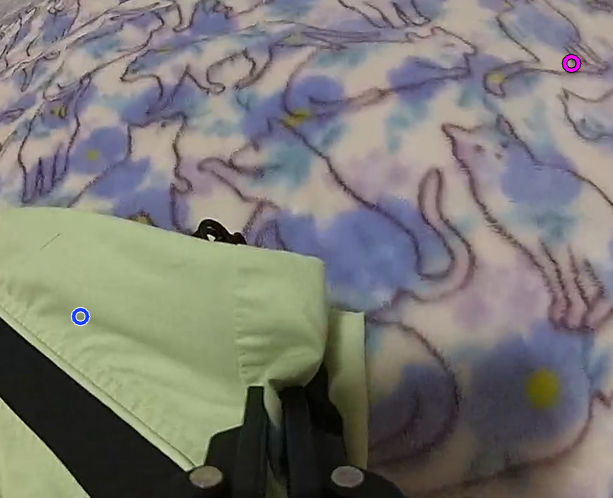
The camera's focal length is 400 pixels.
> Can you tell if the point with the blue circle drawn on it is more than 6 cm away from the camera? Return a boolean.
True
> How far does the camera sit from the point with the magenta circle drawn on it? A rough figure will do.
18 cm
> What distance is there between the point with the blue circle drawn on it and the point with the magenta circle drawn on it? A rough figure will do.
29 cm
